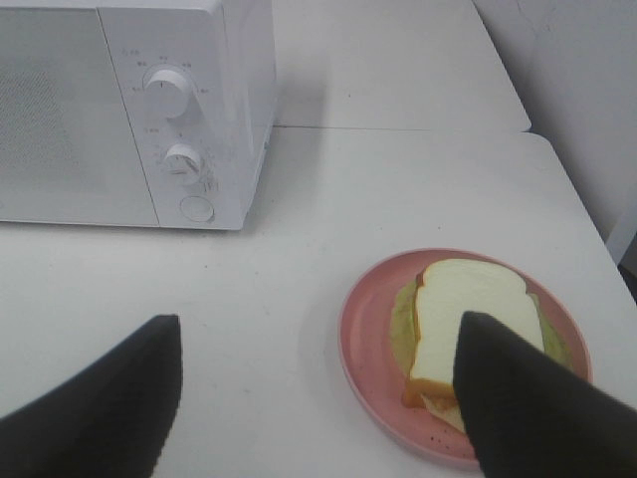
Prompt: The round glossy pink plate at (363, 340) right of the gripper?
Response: yep

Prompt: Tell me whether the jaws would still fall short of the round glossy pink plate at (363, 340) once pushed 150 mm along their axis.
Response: yep

